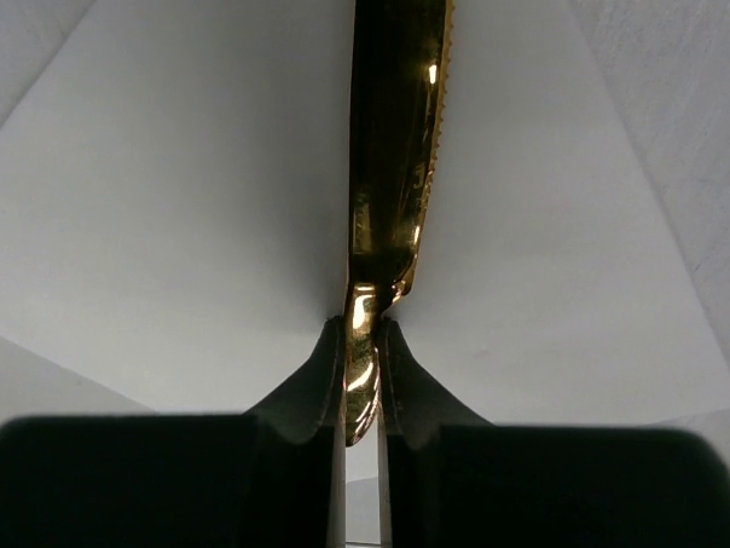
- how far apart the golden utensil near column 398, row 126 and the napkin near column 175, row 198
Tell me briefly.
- Around 2.4 inches, point to point.
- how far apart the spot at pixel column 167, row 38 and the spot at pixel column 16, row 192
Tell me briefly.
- Around 2.7 inches, point to point.
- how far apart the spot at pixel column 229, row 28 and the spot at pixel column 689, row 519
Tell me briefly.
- Around 4.0 inches, point to point.
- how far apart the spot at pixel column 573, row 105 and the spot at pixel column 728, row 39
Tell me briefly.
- Around 1.1 inches, point to point.
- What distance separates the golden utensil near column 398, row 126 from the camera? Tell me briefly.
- Roughly 3.9 inches from the viewpoint.
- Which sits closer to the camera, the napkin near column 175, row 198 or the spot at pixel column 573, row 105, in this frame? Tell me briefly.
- The spot at pixel column 573, row 105 is closer.
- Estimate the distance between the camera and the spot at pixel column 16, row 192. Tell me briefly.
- Close to 5.0 inches.
